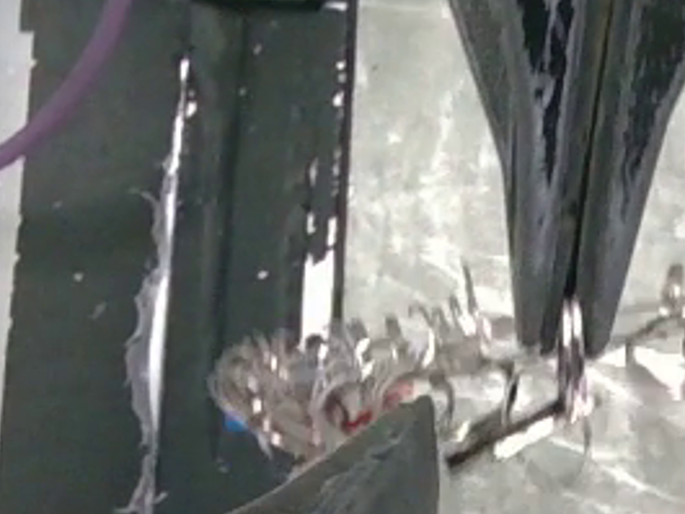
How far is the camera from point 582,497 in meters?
0.43

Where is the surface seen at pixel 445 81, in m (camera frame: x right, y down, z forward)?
(0.043, -0.072, 0.466)

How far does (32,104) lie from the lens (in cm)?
47.9

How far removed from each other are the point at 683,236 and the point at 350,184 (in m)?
0.14

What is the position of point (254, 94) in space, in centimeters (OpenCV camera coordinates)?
(-3.2, -6.5, 47.3)

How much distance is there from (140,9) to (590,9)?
372 millimetres

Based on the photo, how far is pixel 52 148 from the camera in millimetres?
475

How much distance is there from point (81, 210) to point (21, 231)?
2.3cm

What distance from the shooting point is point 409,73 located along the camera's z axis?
1.538 feet

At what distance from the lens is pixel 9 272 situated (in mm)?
469

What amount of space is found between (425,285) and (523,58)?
1.042ft

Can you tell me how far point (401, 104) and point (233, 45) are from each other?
7.0 centimetres

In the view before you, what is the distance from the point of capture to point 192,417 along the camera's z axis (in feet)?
1.48

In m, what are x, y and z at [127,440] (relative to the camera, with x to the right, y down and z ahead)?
(-0.076, 0.069, 0.451)

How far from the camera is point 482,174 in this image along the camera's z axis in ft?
1.50

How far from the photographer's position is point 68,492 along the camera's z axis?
449 millimetres

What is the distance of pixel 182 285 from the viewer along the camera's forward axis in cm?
46.1
